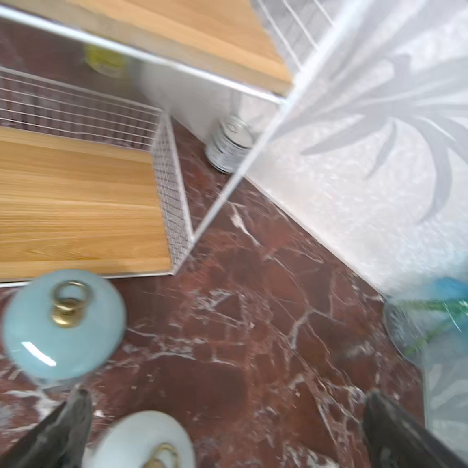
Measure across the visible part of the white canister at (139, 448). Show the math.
Actual span ≈ 7.1 cm
Opposite edges: (94, 448), (193, 448)
Span in pixels = 193 - 94 = 99 px
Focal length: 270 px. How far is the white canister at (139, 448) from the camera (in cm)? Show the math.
Depth = focal length · actual span / span in pixels = 270 · 7.1 / 99 = 19.4 cm
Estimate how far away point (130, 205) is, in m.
0.37
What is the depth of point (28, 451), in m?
0.07
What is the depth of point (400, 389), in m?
0.47
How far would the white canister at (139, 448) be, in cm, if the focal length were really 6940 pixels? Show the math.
Depth = focal length · actual span / span in pixels = 6940 · 7.1 / 99 = 497.7 cm
